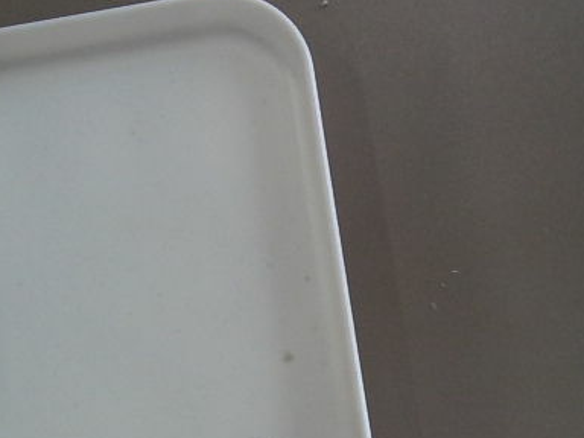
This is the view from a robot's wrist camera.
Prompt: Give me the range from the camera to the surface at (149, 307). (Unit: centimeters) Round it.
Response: 25 cm

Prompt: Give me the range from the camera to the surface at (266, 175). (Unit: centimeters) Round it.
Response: 25 cm

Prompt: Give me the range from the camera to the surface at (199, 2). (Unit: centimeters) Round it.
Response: 26 cm

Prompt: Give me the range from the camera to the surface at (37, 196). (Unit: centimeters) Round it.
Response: 26 cm

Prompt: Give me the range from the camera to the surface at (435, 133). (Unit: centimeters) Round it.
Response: 25 cm

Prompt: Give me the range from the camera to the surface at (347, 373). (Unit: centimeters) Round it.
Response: 24 cm

